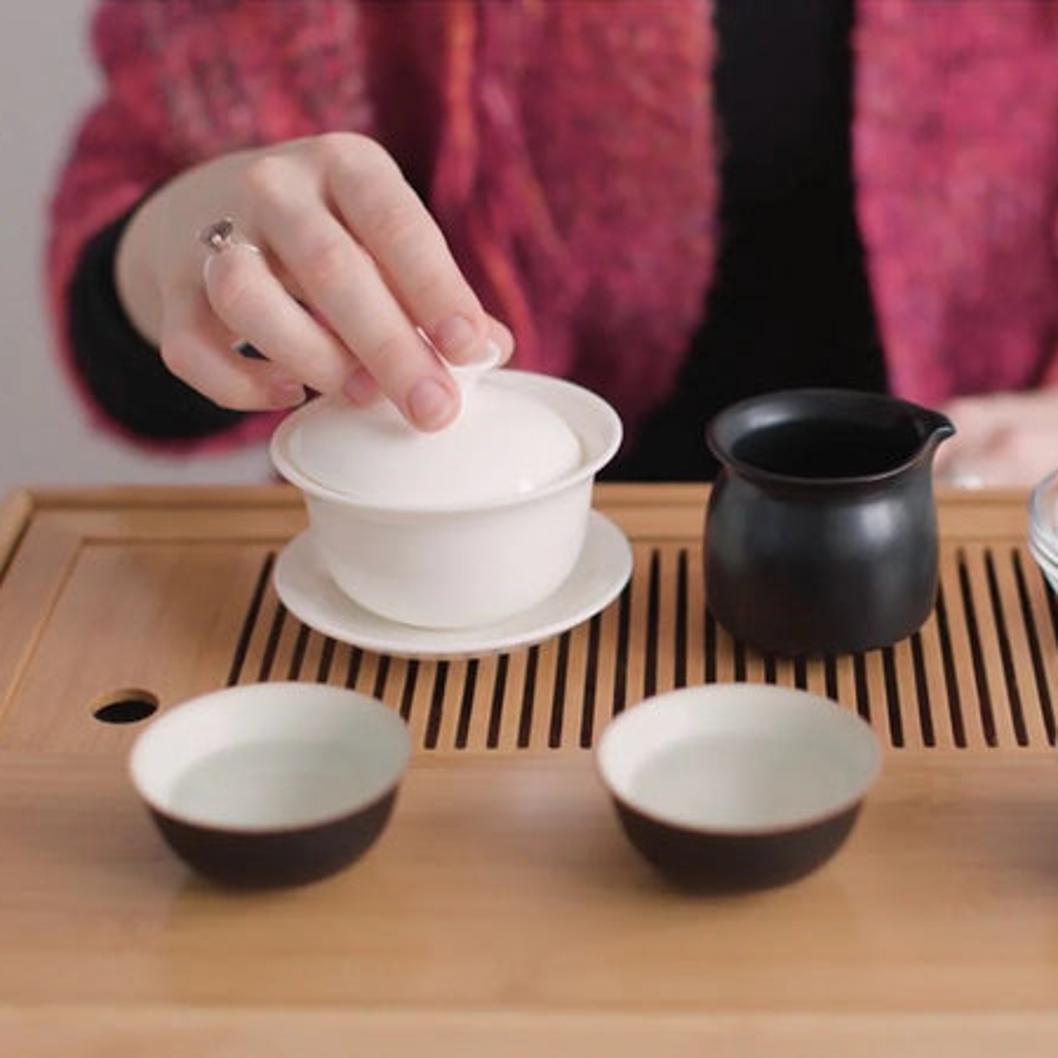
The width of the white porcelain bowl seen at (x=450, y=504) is 89 millimetres.
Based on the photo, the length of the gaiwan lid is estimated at 84 millimetres.
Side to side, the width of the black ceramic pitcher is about 77 millimetres.
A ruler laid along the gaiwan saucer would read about 99 millimetres.
